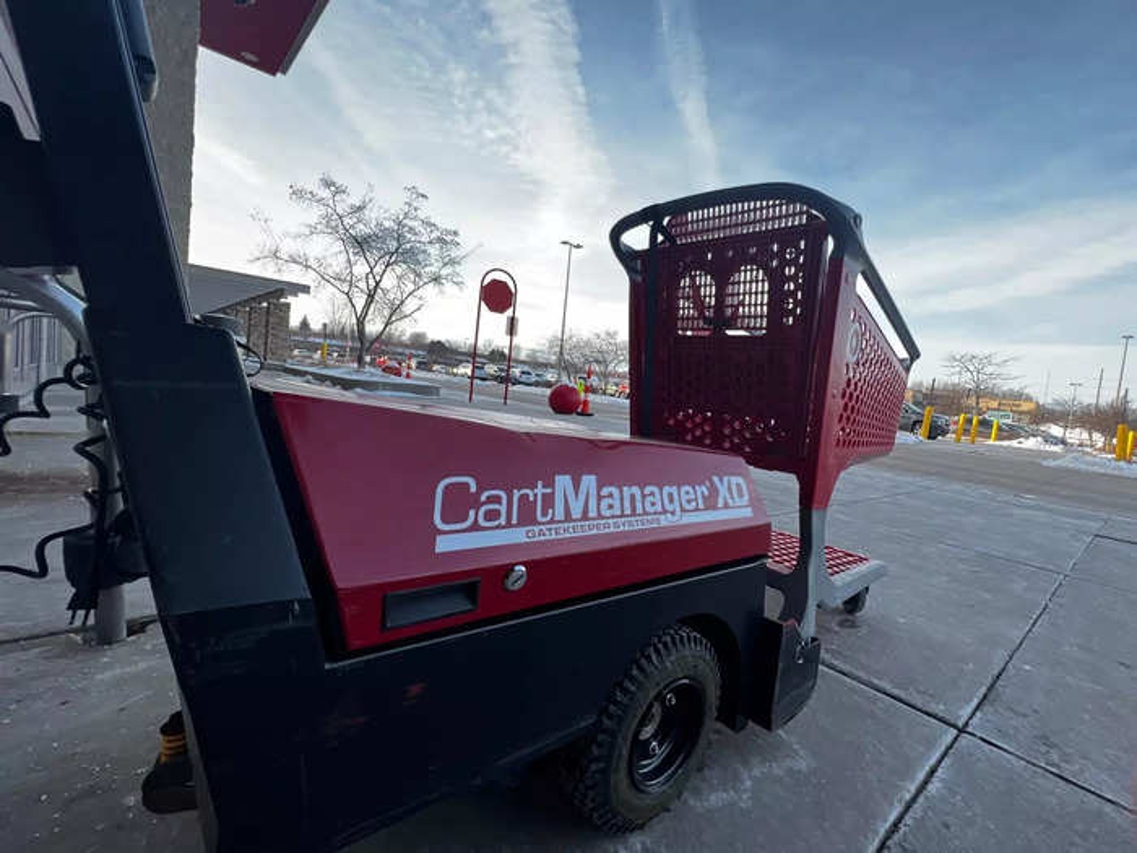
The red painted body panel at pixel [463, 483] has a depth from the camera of 1.05 meters.
